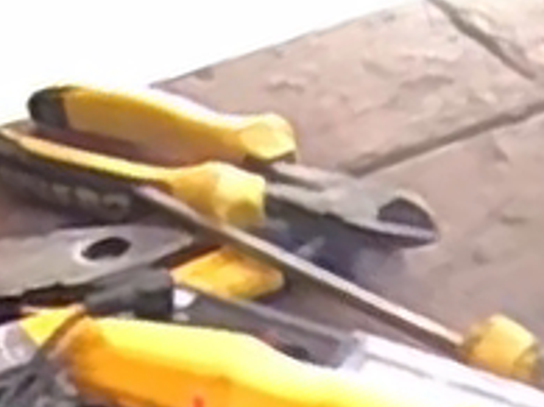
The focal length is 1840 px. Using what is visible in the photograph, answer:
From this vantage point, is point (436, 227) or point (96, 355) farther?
point (436, 227)

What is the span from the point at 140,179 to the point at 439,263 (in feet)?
0.320

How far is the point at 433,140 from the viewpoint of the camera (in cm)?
63.8

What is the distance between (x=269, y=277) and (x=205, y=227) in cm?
2.6

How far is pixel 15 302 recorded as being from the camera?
0.547m

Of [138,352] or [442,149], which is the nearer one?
[138,352]

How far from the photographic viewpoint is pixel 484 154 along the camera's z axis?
626 millimetres

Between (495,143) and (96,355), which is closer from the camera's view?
(96,355)

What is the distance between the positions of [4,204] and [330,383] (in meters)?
0.190

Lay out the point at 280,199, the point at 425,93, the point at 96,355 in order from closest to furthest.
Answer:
1. the point at 96,355
2. the point at 280,199
3. the point at 425,93

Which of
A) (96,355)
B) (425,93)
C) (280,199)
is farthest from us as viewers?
(425,93)

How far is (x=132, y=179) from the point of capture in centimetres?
58.2

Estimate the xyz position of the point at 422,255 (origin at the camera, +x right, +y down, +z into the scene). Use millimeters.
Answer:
(47, 16, 578)

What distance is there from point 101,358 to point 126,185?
0.506ft

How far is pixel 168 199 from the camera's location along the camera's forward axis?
0.573 m

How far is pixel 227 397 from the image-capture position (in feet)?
1.420

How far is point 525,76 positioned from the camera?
66.6cm

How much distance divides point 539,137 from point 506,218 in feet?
0.161

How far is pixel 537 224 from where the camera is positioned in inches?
23.24

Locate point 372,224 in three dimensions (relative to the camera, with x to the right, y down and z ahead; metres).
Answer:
(0.031, 0.006, 0.559)

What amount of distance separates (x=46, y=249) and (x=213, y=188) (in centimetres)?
5.5

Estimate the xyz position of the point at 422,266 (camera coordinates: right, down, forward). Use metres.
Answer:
(0.047, 0.020, 0.577)

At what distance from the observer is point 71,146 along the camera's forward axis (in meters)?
0.626
